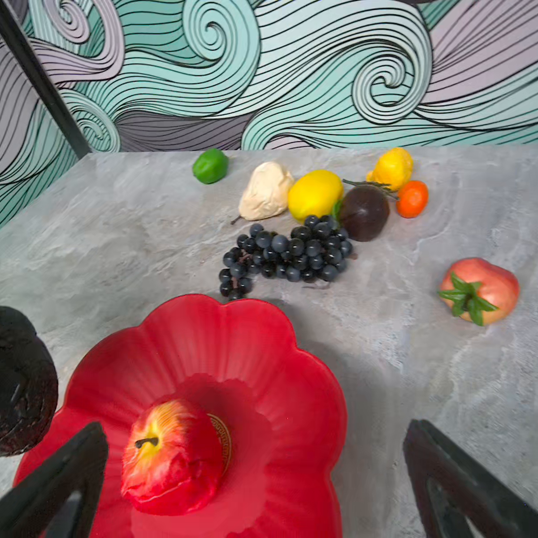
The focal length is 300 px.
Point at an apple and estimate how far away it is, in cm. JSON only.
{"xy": [172, 455], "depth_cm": 20.4}
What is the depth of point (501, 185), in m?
0.415
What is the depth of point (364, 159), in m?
0.513
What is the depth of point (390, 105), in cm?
50.7
